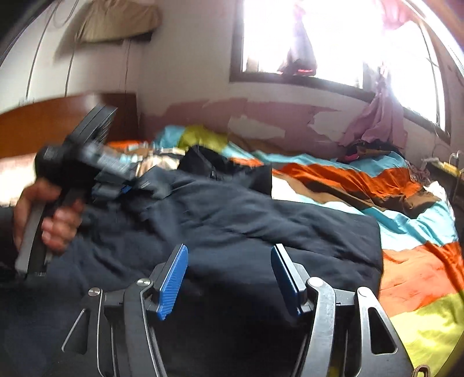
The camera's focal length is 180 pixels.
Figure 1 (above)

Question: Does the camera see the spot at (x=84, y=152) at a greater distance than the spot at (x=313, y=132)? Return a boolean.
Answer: false

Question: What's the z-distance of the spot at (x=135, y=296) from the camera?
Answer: That's 0.062 meters.

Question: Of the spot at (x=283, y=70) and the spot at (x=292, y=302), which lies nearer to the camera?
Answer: The spot at (x=292, y=302) is closer to the camera.

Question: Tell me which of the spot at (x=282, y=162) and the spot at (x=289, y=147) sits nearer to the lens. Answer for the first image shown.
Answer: Going with the spot at (x=282, y=162).

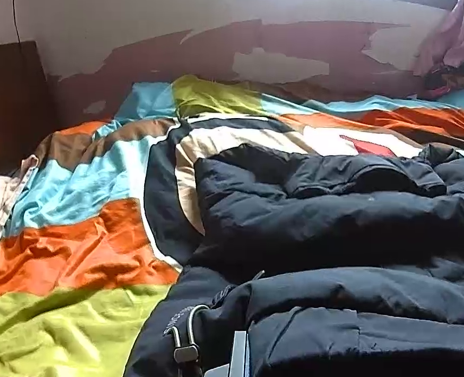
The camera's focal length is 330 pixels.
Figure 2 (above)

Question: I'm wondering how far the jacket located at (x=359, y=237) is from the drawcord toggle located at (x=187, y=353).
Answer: approx 0.295 meters

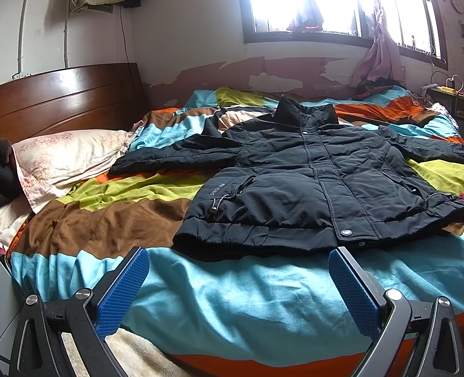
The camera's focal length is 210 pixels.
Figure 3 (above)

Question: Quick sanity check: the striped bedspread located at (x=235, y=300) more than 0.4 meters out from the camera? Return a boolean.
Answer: false

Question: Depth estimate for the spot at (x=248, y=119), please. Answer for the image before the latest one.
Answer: 0.764 meters from the camera.

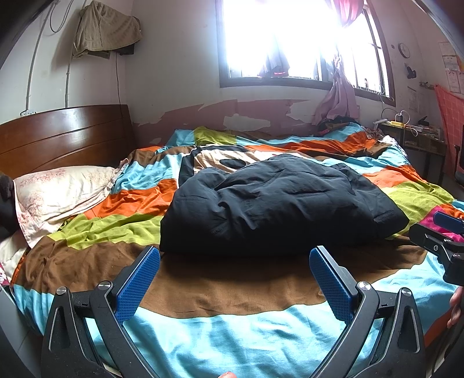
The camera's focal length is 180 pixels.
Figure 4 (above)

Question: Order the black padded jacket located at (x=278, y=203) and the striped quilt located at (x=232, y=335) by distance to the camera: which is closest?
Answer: The closer one is the striped quilt.

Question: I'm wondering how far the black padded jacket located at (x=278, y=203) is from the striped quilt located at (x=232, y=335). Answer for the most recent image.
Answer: I get 0.216 meters.

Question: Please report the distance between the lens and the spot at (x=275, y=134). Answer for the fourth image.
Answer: About 1.384 meters.

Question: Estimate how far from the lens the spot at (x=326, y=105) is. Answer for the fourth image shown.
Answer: About 1.202 meters.

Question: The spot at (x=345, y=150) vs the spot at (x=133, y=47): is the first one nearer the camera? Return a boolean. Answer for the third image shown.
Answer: true

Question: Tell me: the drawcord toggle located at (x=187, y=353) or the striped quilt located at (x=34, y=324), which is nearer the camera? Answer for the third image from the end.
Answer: The closer one is the drawcord toggle.

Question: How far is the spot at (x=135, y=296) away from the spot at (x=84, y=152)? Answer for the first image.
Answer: ~0.153 meters

